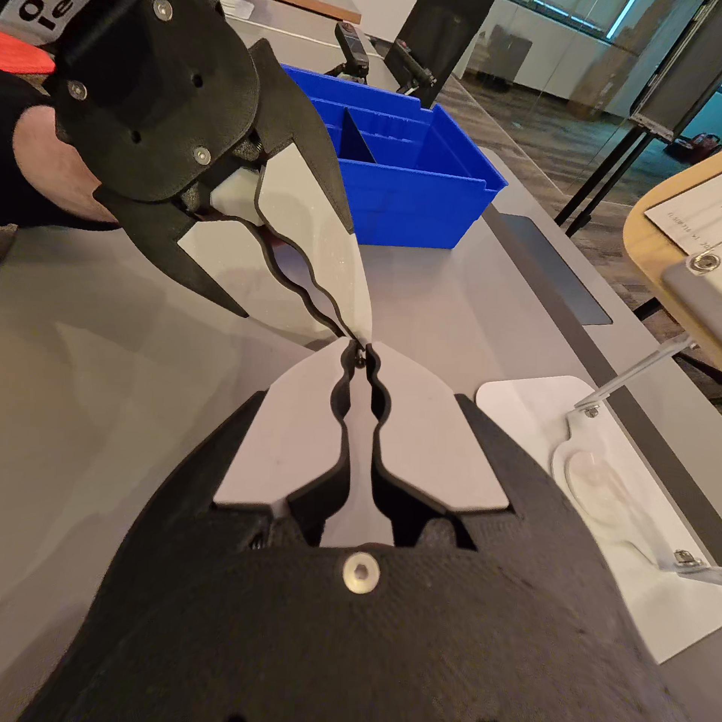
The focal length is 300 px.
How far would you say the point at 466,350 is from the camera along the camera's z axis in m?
0.34

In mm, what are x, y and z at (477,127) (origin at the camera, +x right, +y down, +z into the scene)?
(1253, -2516, 3261)

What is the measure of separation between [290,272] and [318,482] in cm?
30.0

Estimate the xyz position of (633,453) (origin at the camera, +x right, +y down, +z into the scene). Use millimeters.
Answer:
(282, 95, 313)

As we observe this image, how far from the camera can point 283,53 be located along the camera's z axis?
0.93m

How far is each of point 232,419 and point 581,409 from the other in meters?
0.34

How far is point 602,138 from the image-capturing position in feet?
14.39

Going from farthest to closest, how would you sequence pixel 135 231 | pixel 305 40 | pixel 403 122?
1. pixel 305 40
2. pixel 403 122
3. pixel 135 231

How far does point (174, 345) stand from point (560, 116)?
642.8cm

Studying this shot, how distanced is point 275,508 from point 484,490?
46 mm

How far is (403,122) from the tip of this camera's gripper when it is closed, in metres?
0.47

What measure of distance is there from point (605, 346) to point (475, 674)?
48.9 centimetres

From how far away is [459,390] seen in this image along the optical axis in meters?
0.30

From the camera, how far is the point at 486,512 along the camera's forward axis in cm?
6.4

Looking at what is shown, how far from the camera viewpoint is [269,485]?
0.07 meters

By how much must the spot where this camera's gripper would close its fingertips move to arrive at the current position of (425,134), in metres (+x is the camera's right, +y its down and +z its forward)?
(0.101, -0.348, 0.329)

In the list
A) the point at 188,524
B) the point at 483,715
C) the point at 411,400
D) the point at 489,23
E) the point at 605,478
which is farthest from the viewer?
the point at 489,23

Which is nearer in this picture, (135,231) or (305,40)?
(135,231)

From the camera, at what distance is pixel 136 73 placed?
10.6cm

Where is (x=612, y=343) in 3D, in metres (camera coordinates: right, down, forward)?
(0.346, -0.025, 0.417)

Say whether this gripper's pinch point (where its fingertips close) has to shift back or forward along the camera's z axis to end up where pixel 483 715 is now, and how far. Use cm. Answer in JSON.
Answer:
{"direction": "back", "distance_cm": 10.8}

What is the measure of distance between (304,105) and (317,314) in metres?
0.08

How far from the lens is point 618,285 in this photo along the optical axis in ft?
7.01

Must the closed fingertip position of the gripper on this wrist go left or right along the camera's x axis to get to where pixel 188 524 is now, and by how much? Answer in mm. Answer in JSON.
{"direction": "left", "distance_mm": 35}

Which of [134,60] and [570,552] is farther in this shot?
[134,60]

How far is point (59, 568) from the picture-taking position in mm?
164

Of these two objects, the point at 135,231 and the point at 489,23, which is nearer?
the point at 135,231
